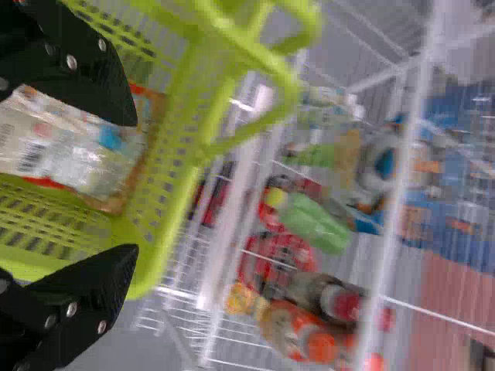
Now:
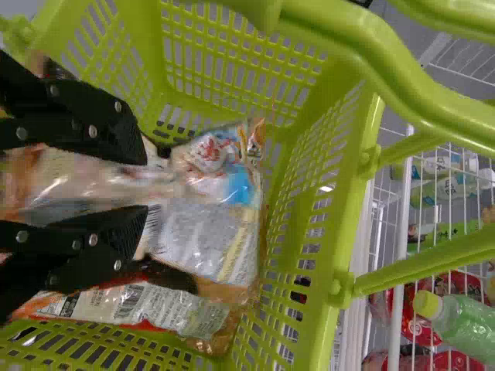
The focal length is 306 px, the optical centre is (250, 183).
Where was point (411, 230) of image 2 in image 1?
[291, 147]
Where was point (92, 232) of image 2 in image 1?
on the gripper
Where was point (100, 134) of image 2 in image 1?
on the gripper
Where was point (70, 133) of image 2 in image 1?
on the gripper
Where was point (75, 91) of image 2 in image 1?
on the gripper
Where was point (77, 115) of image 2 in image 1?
on the gripper
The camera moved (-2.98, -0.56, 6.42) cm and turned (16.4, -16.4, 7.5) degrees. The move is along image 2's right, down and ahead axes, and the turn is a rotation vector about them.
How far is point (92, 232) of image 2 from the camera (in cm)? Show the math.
Same point in image 1: it moves with the camera, so can't triangulate
Depth ≈ 12.8 cm
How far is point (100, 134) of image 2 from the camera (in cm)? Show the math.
Same point in image 1: it moves with the camera, so can't triangulate
Depth ≈ 13.3 cm
